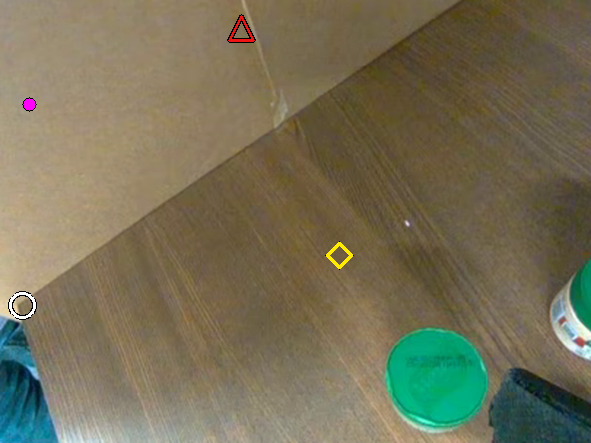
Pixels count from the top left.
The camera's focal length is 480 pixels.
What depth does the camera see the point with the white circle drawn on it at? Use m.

Around 0.530 metres.

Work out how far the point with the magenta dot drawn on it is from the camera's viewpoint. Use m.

0.364 metres from the camera.

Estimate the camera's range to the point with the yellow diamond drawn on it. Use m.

The camera is 0.479 metres from the point with the yellow diamond drawn on it.

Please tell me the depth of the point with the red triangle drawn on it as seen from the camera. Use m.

Roughly 0.436 metres.

